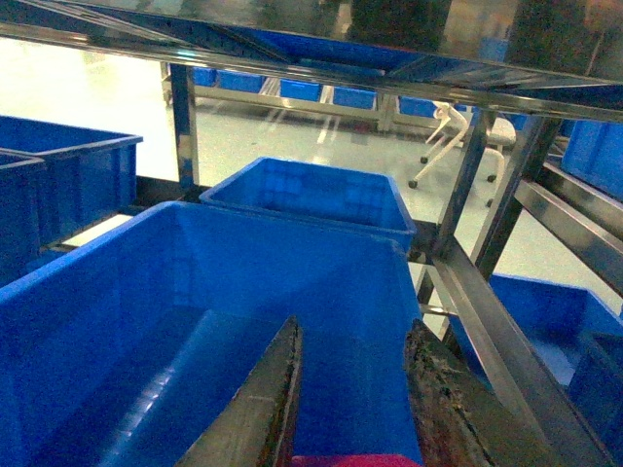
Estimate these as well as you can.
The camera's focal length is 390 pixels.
does the surface at (486, 436) exceed 9 centimeters in distance from the camera
(yes/no)
No
Could you tell me how far apart the surface at (179, 302) and the surface at (569, 146) really are? Round it.
Close to 87 centimeters.
Of the two, the surface at (453, 235) and the surface at (84, 447), which one is farther back?
The surface at (453, 235) sits farther back.
Which is farther out, the surface at (77, 256) or the surface at (179, 302)?
The surface at (179, 302) is farther.
From where this photo was taken, how far away is the surface at (70, 287)? Round it.
I'd say 34 centimeters.
Guess how far the surface at (569, 146) is from the lens. Round it.
Roughly 86 centimeters from the viewpoint.
I'd like to know the distance between the surface at (453, 235) and the surface at (77, 256). Round it.
It's about 82 centimeters.
